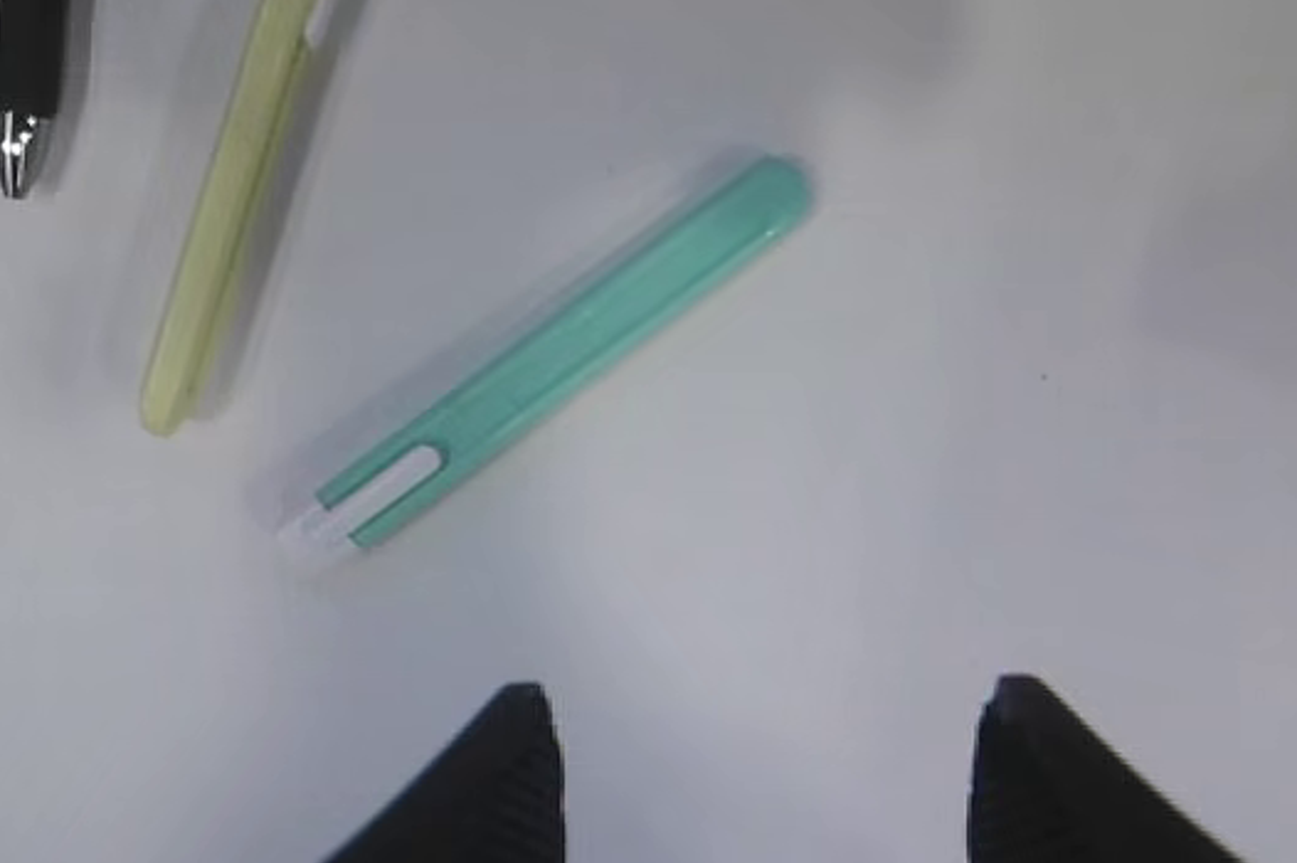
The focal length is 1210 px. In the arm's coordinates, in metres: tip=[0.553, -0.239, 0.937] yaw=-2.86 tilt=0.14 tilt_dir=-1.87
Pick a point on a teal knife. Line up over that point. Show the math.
Teal knife: pixel (558, 356)
Going straight down, the gripper lands at: (694, 377)
Error right in the picture ≈ -0.028 m
Error up in the picture ≈ 0.007 m
Picture right, in the arm's axes = (cos(yaw), sin(yaw)) = (cos(-2.86), sin(-2.86)) = (-0.961, -0.278)
Picture up, in the arm's axes = (-sin(yaw), cos(yaw)) = (0.278, -0.961)
Move = error right × picture right + error up × picture up = -0.028 × (-0.961, -0.278) + 0.007 × (0.278, -0.961) = (0.029, 0.001) m
New position = tip + move = (0.553, -0.239) + (0.029, 0.001) = (0.582, -0.238) m
Distance to move = √(0.029² + 0.001²) = 0.029 m
Lined up before moving (within 0.02 m)? 0.029 ≥ 0.02, so no
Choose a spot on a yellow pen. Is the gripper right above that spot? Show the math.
Yellow pen: pixel (235, 173)
Going straight down, the gripper lands at: (694, 377)
Error right in the picture ≈ -0.085 m
Error up in the picture ≈ 0.043 m
Picture right, in the arm's axes = (cos(yaw), sin(yaw)) = (cos(-2.86), sin(-2.86)) = (-0.961, -0.278)
Picture up, in the arm's axes = (-sin(yaw), cos(yaw)) = (0.278, -0.961)
Move = error right × picture right + error up × picture up = -0.085 × (-0.961, -0.278) + 0.043 × (0.278, -0.961) = (0.094, -0.018) m
New position = tip + move = (0.553, -0.239) + (0.094, -0.018) = (0.647, -0.257) m
Distance to move = √(0.094² + (-0.018)²) = 0.096 m
Lined up (within 0.02 m)? 0.096 ≥ 0.02, so no
